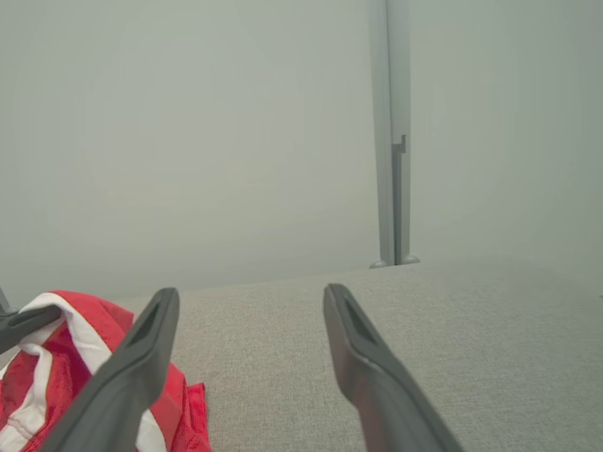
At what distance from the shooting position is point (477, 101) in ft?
2.45

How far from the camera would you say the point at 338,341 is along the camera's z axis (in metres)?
0.09

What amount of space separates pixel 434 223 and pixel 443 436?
79.9cm

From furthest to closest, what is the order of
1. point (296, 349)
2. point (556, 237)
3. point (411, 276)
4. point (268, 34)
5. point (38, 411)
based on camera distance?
1. point (556, 237)
2. point (268, 34)
3. point (411, 276)
4. point (296, 349)
5. point (38, 411)

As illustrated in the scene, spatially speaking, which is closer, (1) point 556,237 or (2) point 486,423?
(2) point 486,423

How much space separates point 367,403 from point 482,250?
855mm

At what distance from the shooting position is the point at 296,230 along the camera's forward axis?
0.81 meters

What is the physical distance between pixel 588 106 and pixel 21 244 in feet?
4.04

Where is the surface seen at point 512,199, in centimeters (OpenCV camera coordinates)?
(42.7, -5.0, 81.3)

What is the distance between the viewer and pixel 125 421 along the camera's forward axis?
0.205 ft

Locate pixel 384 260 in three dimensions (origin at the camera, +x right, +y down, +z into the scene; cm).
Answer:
(18.3, 8.1, 84.0)

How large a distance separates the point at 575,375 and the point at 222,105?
661mm

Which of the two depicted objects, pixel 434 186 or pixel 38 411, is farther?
pixel 434 186

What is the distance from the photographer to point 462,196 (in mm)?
805

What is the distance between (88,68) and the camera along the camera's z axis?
67.5 centimetres

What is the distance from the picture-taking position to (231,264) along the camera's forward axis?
823mm

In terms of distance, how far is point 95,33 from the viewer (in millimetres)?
658
